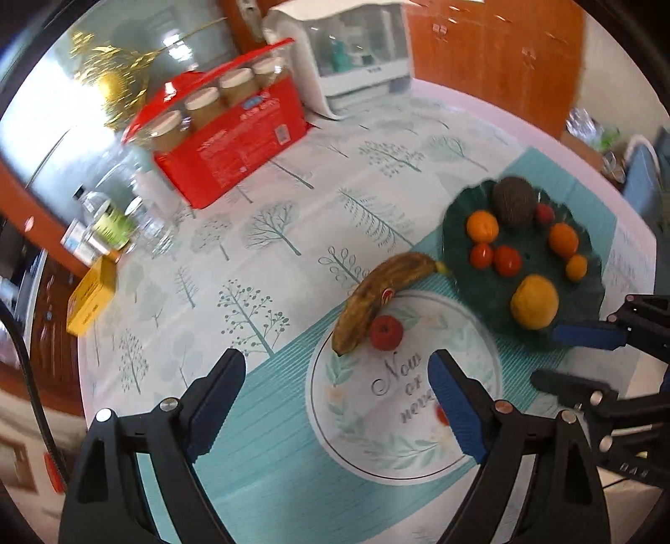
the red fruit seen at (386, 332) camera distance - 9.3 inches.
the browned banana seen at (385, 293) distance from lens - 9.9 inches.
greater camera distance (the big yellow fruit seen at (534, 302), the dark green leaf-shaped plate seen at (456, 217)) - The dark green leaf-shaped plate.
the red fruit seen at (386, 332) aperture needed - 1.3 inches.
